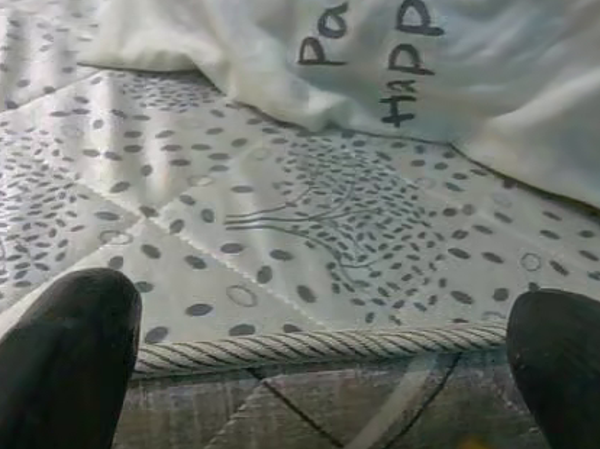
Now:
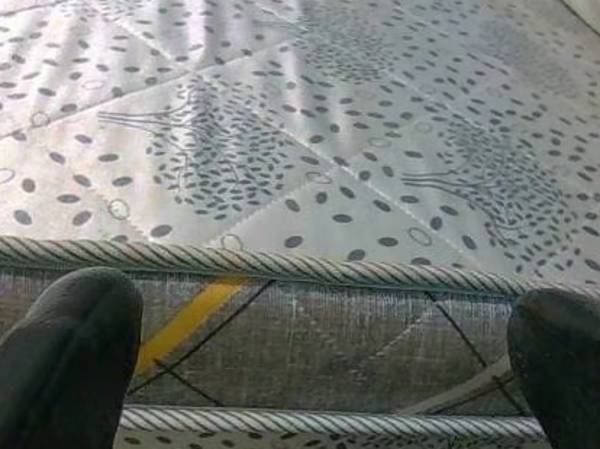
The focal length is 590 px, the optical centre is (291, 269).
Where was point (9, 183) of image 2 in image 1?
out of view
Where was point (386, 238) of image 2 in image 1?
[196, 305]
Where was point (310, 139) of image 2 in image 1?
[112, 188]
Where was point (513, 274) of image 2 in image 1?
[359, 328]
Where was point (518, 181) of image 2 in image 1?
[371, 204]
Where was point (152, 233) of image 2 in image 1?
out of view
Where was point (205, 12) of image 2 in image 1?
[3, 47]
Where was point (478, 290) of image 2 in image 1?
[314, 358]
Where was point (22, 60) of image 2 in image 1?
out of view
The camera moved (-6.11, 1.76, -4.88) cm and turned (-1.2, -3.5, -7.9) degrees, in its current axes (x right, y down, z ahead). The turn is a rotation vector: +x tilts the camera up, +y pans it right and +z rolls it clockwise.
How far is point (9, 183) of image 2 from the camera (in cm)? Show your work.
In image 1: out of view, so can't triangulate
Estimated depth ≈ 23.2 cm
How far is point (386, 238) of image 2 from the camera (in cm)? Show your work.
In image 1: (196, 305)
Lens distortion: small
With the camera's turn undone = (196, 305) rotated by (1.2, 3.5, 7.9) degrees = (229, 282)
Disparity in x = 229 - 386 = -157 px
Pixels from centre = 229 - 291 = -62 px
Depth = (focal length · move right - pixels from centre · move ahead) / disparity = (590 · (-6.11) - (-62) · (-4.88)) / (-157) = (-3604.9 - 302.56) / (-157) = -3907.46 / (-157) = 24.9 cm
